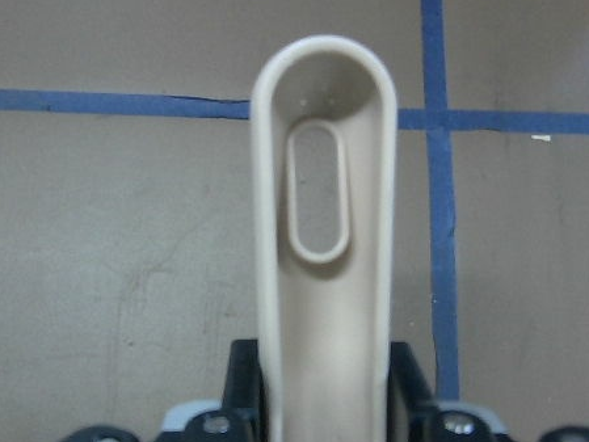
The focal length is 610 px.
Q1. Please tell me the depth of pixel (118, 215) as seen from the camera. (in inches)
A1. Estimated at 10.2 in.

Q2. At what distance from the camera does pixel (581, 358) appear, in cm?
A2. It's roughly 24.2 cm from the lens.

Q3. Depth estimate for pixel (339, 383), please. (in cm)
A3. Roughly 15.6 cm.

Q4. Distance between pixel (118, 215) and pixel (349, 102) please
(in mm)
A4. Somewhere around 141 mm.

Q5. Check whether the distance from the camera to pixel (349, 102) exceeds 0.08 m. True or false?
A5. True.

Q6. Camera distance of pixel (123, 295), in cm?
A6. 24.8 cm or so.

